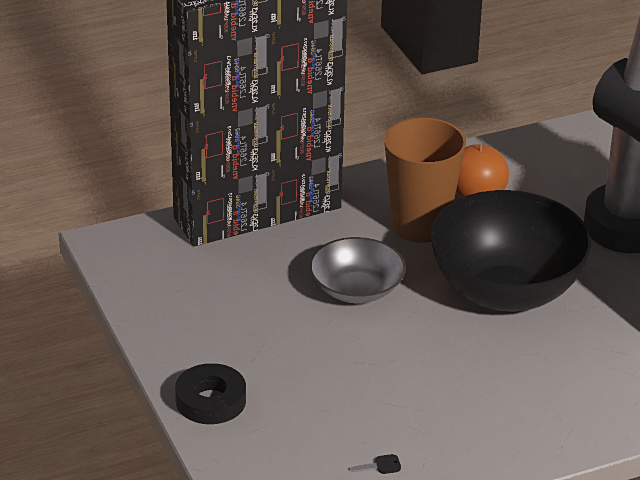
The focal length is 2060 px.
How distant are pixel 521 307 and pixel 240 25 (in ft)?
1.343

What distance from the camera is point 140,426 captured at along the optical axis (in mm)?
3318

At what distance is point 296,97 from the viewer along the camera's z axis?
219.5 centimetres

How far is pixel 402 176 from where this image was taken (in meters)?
2.209

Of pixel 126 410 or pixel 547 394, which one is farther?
pixel 126 410

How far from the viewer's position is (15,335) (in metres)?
3.495

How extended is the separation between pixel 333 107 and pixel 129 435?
1211mm

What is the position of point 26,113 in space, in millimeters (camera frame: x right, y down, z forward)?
(-574, -247, 4035)

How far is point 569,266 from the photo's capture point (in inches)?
86.26

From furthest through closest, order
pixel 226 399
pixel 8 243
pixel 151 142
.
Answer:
1. pixel 151 142
2. pixel 8 243
3. pixel 226 399

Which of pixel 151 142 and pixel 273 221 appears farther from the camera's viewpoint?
pixel 151 142

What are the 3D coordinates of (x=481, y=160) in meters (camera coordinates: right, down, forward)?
(0.179, -0.088, 2.287)

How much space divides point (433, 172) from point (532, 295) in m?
0.182

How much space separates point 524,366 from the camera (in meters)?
2.101

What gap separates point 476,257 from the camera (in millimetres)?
2229

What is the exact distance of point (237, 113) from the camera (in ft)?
7.130

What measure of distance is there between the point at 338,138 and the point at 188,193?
0.176 metres
